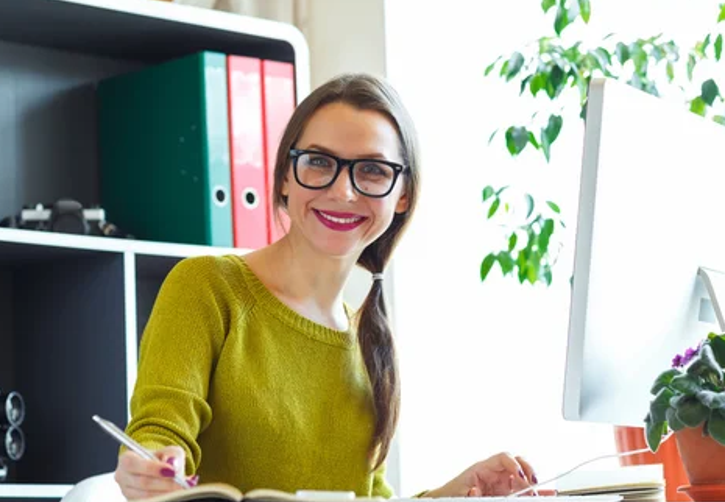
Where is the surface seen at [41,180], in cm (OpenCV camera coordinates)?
(-70, -15, 295)

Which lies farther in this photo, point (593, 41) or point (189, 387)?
point (593, 41)

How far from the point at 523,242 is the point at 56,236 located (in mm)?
979

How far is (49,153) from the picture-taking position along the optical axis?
298cm

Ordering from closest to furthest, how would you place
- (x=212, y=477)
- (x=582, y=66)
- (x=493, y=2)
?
1. (x=212, y=477)
2. (x=582, y=66)
3. (x=493, y=2)

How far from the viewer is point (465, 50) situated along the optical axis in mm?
3178

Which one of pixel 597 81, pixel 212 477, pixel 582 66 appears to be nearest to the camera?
pixel 597 81

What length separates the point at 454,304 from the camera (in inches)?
123

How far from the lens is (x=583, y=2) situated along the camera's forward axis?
2644 millimetres

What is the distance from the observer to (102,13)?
2790 mm

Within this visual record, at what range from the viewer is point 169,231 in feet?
9.45

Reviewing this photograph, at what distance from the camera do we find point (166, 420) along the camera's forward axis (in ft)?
5.07

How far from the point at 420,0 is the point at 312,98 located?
131cm

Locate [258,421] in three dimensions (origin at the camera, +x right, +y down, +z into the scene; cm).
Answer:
(-13, 22, 173)

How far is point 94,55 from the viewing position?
309cm

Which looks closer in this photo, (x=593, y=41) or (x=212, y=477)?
(x=212, y=477)

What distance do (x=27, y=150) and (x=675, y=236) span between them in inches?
70.3

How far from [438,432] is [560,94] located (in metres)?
0.82

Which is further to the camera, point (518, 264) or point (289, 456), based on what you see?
point (518, 264)

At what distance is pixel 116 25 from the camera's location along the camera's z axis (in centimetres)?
289

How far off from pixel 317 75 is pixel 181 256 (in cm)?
65

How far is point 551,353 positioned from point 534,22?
30.2 inches

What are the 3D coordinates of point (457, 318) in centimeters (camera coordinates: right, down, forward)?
(22, 15, 312)
